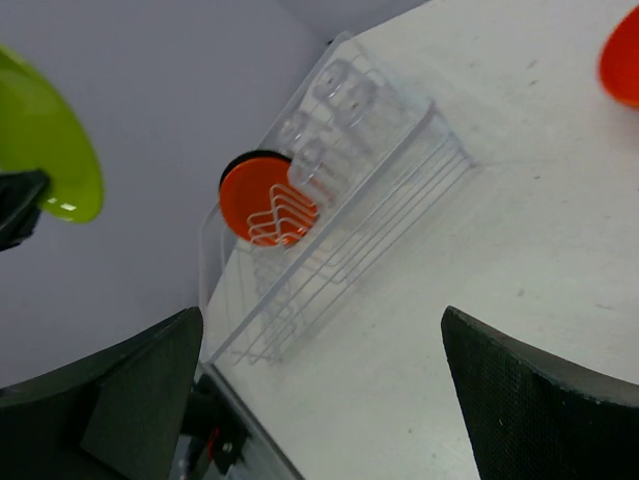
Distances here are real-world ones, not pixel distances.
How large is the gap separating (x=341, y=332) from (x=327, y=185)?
18.3 centimetres

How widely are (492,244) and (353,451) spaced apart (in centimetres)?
24.9

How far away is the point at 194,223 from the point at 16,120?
1.788 feet

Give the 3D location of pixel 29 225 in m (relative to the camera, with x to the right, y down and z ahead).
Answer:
(-0.280, -0.014, 0.392)

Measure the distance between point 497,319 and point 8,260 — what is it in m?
0.786

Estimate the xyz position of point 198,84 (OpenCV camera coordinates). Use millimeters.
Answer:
(-243, -312, 827)

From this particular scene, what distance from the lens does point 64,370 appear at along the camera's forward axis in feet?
0.284

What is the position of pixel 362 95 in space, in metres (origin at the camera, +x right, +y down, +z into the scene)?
(0.049, -0.165, 0.467)

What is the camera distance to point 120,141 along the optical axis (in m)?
0.771

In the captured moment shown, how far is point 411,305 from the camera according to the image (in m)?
0.431

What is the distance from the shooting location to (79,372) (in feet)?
0.277

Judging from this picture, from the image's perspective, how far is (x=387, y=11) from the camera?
2.566 feet

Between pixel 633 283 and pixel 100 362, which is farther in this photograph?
pixel 633 283

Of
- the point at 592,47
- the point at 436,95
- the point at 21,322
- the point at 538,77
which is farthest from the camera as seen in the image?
the point at 21,322

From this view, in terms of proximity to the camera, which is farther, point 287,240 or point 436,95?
point 287,240

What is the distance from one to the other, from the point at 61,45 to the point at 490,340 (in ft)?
2.776

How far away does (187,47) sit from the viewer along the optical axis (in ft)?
2.633

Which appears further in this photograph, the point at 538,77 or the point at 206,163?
the point at 206,163

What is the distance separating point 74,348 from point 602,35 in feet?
3.079

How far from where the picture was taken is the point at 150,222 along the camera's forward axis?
2.702ft

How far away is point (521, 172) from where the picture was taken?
1.284 feet

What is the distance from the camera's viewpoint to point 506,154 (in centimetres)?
41.4

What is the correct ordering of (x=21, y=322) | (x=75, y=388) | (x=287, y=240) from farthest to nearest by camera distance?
1. (x=21, y=322)
2. (x=287, y=240)
3. (x=75, y=388)
